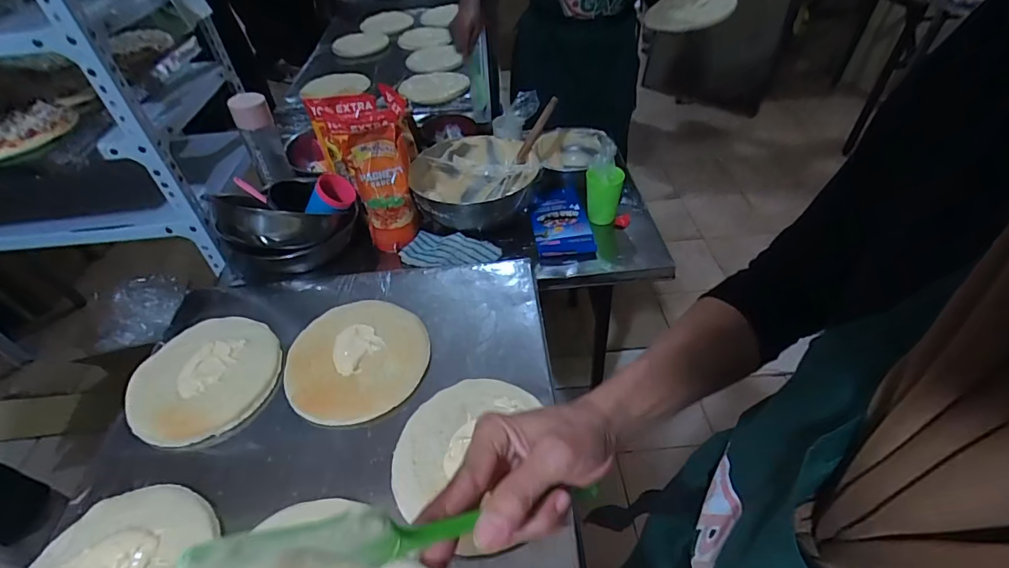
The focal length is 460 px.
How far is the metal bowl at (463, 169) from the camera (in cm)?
99.6
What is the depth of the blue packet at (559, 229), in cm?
98.1
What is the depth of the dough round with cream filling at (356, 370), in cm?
66.9
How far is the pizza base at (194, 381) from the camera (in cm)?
66.2
